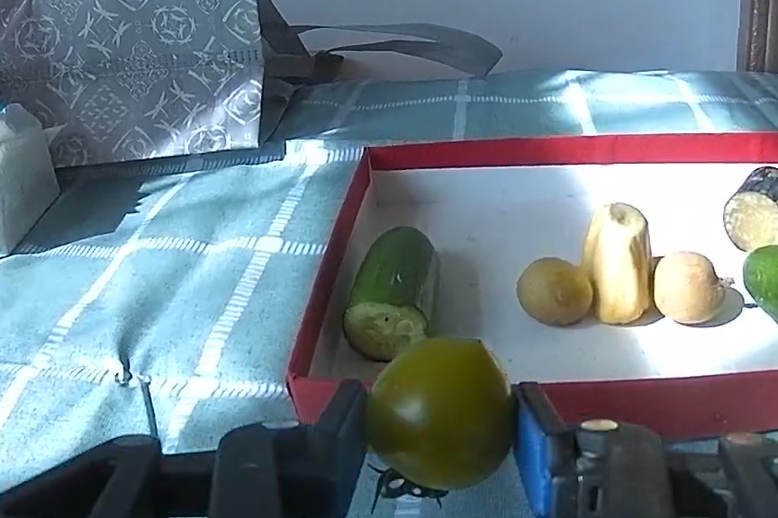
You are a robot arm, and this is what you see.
If a grasp were aimed at the exact centre of this view, on which side of the grey patterned bag near <140, 68> would the gripper close, left or right? right
Is there more horizontal room between the grey patterned bag near <140, 68> and the right edge of the photo than between it and the left edge? yes
